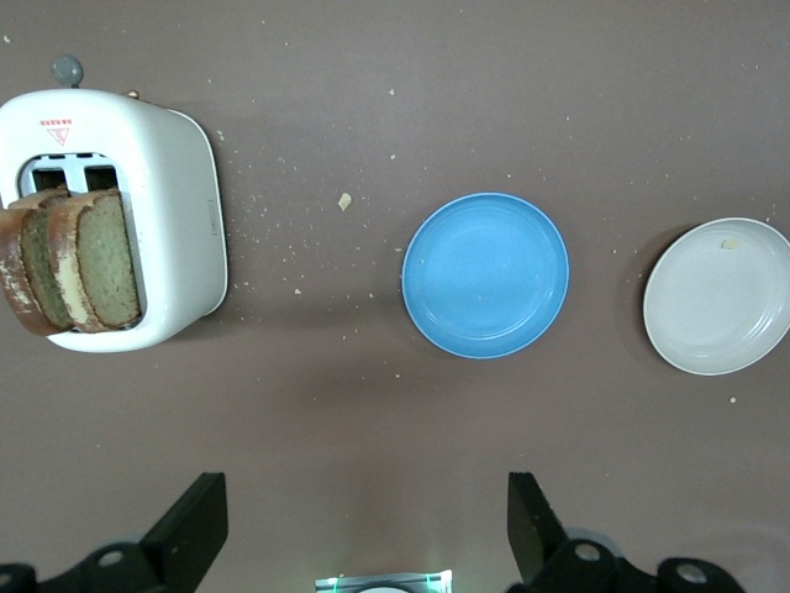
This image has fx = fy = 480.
between the bread slice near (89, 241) and the blue plate near (486, 258), the smaller one irl is the bread slice.
The blue plate near (486, 258) lies, in relation to the bread slice, on the right side of it in the image.
The toaster, as compared with the blue plate near (486, 258), is found further to the left in the image.
the blue plate near (486, 258) is the destination; in depth from the camera, the bread slice goes farther
Vertical direction in the photo, the bread slice to the toaster: up.
